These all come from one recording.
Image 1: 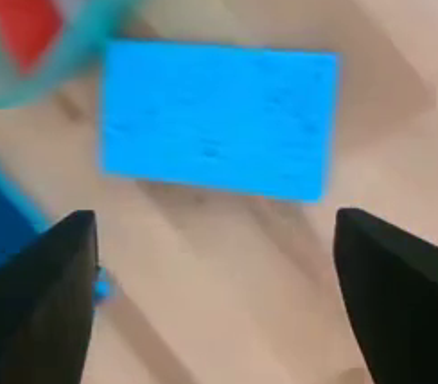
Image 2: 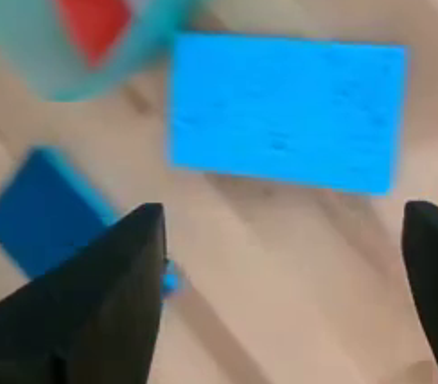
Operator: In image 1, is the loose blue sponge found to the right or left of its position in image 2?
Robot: Left
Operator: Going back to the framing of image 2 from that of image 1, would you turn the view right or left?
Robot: Left
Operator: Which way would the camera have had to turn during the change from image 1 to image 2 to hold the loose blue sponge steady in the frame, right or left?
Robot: Right
